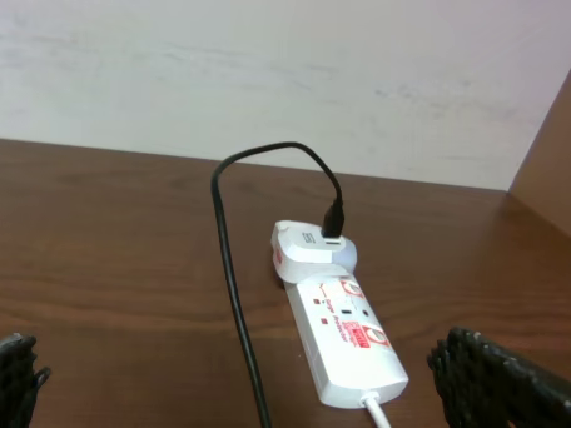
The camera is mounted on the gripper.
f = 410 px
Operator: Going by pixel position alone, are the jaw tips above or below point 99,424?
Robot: In the camera image, the jaw tips are above point 99,424.
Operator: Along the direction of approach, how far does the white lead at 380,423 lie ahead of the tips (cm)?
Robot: Estimated 11.0 centimetres.
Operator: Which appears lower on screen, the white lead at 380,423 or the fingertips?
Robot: In the photo, the white lead at 380,423 appears lower than the fingertips.
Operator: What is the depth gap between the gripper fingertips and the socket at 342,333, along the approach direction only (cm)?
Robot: Around 16.8 centimetres to go.
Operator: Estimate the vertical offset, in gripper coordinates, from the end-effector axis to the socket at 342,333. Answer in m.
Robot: It's 0.127 metres down.
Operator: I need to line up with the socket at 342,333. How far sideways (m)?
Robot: For the socket at 342,333: 0.084 metres right.
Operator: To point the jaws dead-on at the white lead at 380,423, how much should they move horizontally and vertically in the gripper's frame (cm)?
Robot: Move 9.7 centimetres right and 15.2 centimetres down.
